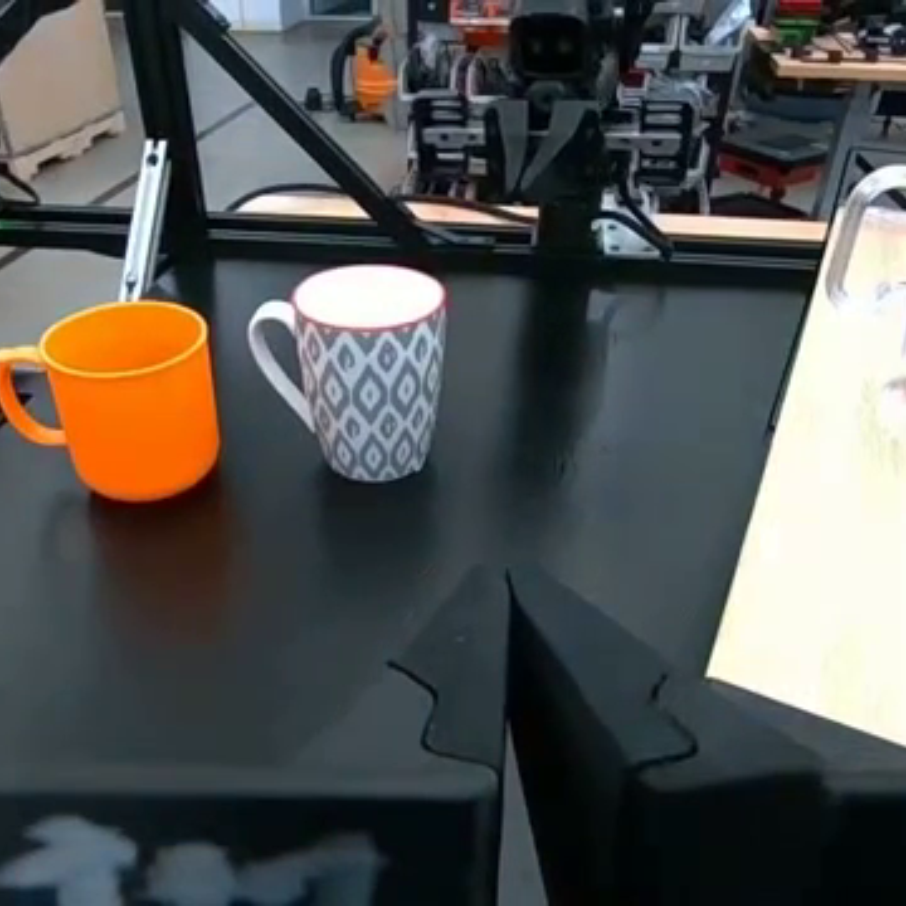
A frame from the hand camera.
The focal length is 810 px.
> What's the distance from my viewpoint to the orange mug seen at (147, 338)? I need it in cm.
45.5
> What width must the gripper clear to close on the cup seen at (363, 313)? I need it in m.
0.106
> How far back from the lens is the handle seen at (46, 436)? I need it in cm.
46.1
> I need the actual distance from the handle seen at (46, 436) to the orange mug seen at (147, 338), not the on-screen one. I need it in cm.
8.2
